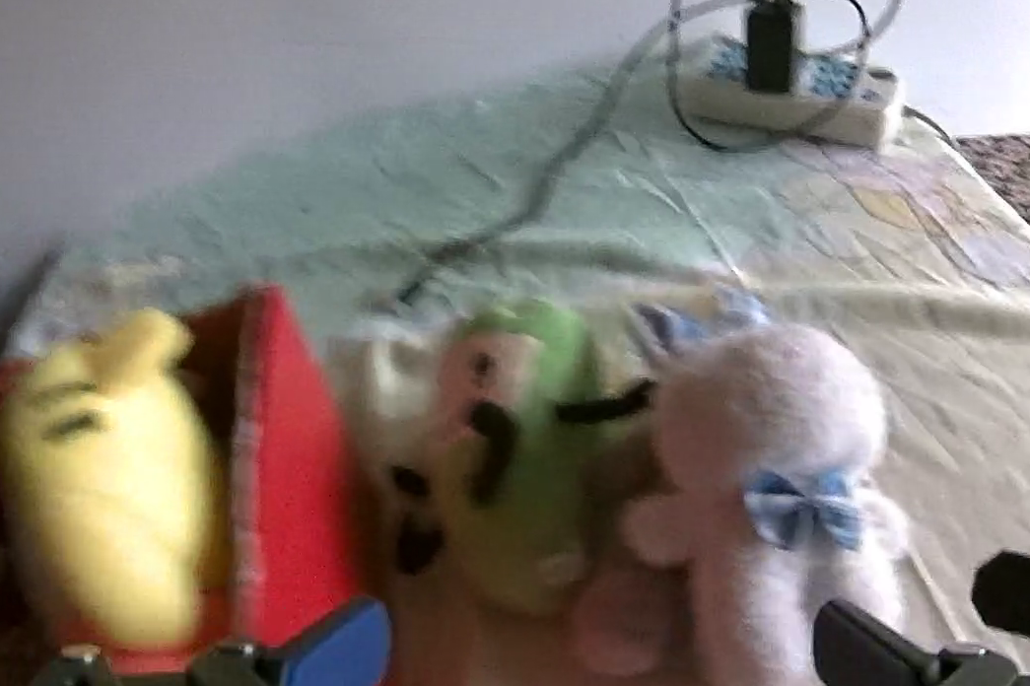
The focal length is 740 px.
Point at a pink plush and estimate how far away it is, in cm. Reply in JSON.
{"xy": [774, 407], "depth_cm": 21.2}
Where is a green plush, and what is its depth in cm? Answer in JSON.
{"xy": [522, 416], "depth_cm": 26.6}
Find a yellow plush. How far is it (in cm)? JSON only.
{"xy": [111, 473], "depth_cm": 15.0}
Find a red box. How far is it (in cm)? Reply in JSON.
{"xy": [298, 496], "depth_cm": 21.5}
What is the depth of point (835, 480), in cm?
22.4
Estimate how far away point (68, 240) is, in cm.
52.8
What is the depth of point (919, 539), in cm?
29.5
